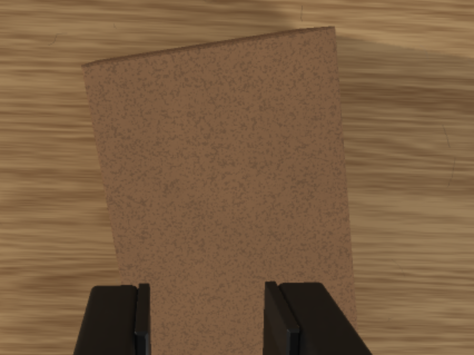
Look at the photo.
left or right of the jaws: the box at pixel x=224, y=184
right

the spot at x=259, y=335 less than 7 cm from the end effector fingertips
No.

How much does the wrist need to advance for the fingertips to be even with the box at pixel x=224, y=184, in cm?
9.3

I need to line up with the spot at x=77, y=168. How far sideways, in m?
0.050 to the left

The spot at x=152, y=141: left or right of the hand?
left

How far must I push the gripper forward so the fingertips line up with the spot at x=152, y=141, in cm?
9.2

